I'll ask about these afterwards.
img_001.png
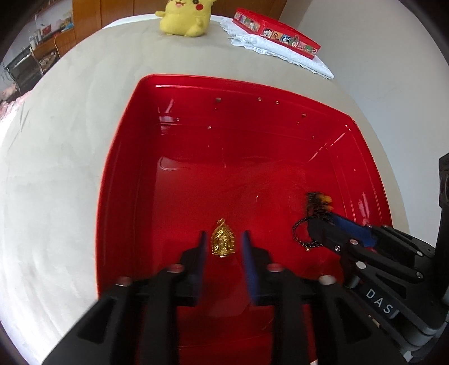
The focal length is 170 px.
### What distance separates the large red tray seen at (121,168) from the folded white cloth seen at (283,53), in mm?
484 mm

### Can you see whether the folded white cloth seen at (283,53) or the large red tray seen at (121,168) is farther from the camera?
The folded white cloth

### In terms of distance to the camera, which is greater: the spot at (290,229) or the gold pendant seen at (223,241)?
The spot at (290,229)

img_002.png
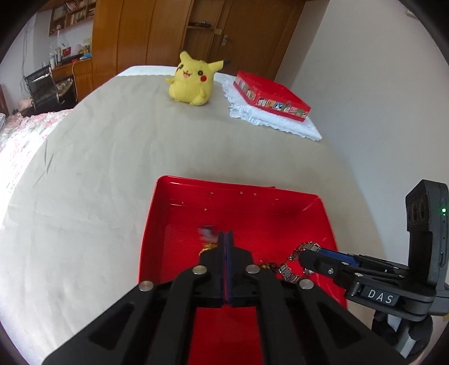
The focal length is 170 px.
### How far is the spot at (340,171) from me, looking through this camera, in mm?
471 mm

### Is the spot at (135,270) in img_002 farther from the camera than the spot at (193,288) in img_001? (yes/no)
Yes

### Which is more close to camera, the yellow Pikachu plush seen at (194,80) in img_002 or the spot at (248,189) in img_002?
The spot at (248,189) in img_002

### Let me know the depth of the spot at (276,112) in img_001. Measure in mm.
170 mm

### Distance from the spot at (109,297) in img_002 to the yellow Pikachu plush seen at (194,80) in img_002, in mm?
490 mm

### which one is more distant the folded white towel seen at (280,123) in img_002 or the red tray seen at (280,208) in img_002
The folded white towel

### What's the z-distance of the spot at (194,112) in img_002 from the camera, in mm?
438 mm

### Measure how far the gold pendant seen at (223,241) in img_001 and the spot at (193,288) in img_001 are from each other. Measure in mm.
75 mm

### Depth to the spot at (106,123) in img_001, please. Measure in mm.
159 mm

